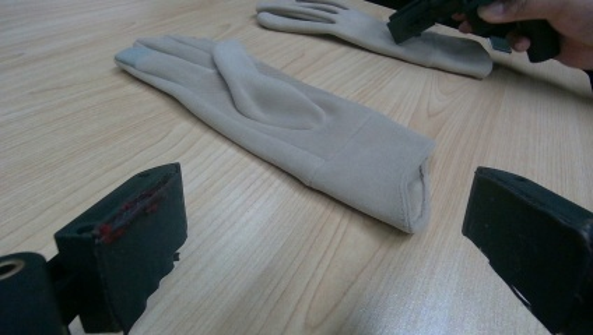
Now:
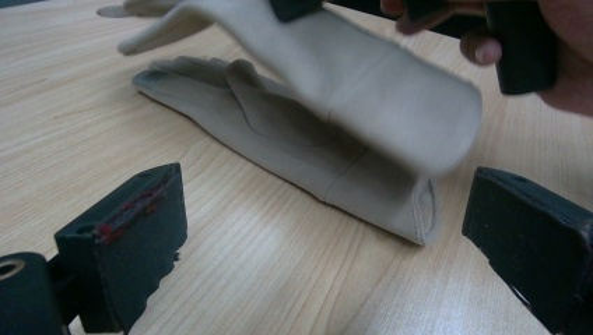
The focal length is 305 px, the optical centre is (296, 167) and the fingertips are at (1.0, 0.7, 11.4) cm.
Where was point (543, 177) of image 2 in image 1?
[536, 168]
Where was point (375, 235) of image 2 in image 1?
[362, 222]
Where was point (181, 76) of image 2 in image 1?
[166, 55]
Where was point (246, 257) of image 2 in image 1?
[225, 241]
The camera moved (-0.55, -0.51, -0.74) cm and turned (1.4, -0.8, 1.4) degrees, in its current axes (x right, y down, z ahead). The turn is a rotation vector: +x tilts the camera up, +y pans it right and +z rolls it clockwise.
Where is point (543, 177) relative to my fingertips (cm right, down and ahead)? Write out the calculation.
Match in image 1: (536, 168)
Lens distortion: small
With the camera's turn undone = (536, 168) rotated by (-1.4, 0.8, -1.4) degrees = (543, 170)
Parallax in y = 170 - 177 = -7 px, too small to triangulate
Depth by eye ~ 21.0 cm
Right of the camera ~ 17.2 cm
Down from the camera ~ 0.7 cm
Offset = (right, down, depth) - fingertips = (17.2, 0.7, 21.0) - (1.0, 0.7, 11.4) = (16.2, 0.0, 9.6) cm
Is that point where the fingertips would close? no
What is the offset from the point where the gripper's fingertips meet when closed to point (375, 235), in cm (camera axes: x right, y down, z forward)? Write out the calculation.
Match in image 1: (362, 222)
Lens distortion: small
With the camera's turn undone = (362, 222) rotated by (-1.4, 0.8, -1.4) degrees = (368, 228)
Parallax in x = 368 - 375 = -7 px, too small to triangulate
Depth by eye ~ 16.2 cm
Right of the camera = (x - centre x) * depth / focal length = (375 - 296) * 16.2 / 305 = 4.2 cm
Down from the camera = (y - centre y) * depth / focal length = (235 - 167) * 16.2 / 305 = 3.6 cm
Offset = (right, down, depth) - fingertips = (4.2, 3.6, 16.2) - (1.0, 0.7, 11.4) = (3.2, 2.9, 4.8) cm
Is that point where the fingertips would close? no
